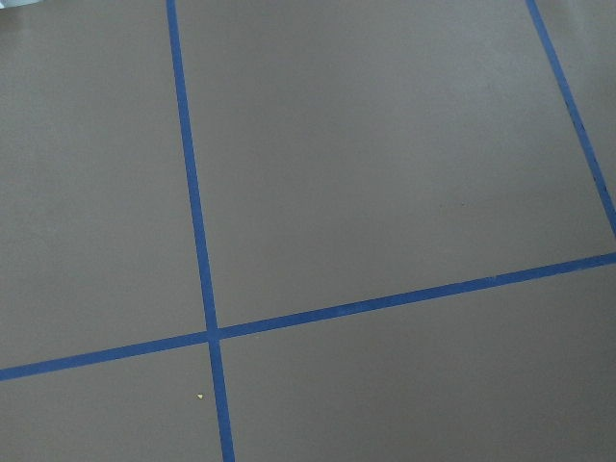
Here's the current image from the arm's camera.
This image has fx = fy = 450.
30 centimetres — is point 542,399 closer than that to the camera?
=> No.
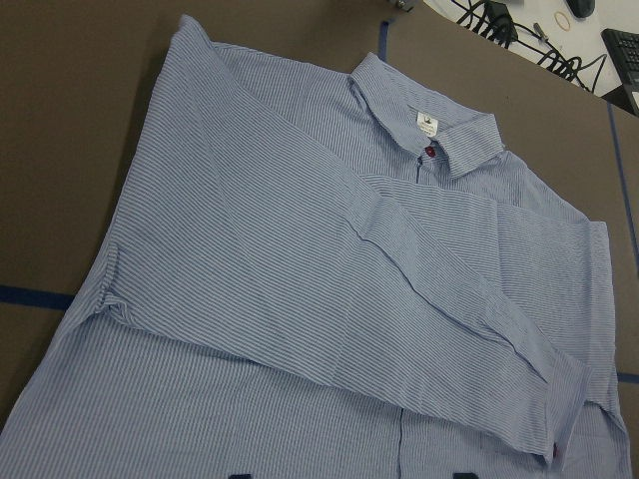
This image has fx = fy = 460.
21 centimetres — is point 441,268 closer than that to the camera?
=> No.
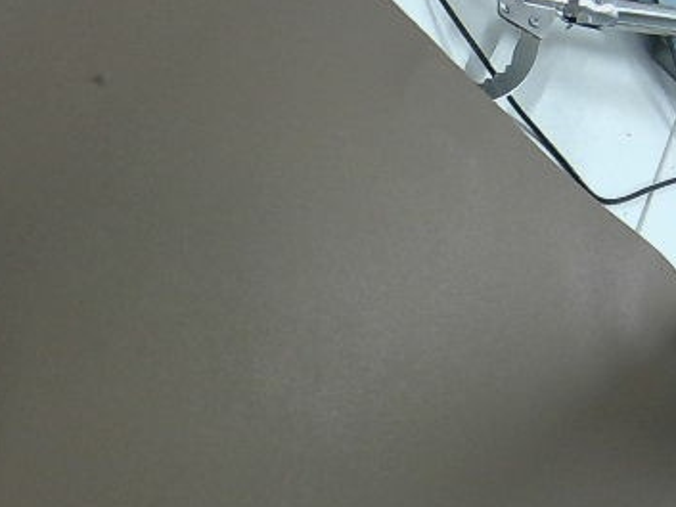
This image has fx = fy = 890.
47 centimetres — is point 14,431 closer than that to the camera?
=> Yes.
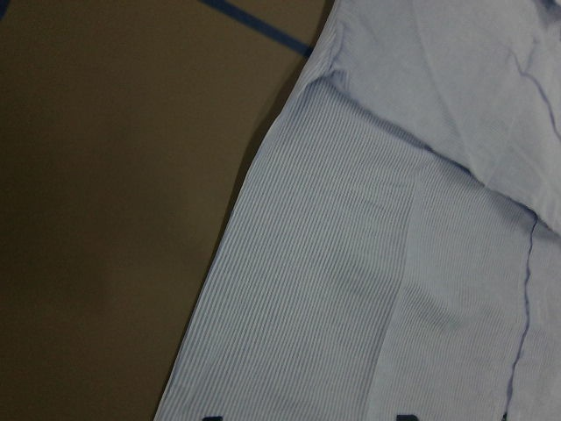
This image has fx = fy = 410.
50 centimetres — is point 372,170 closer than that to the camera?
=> Yes.
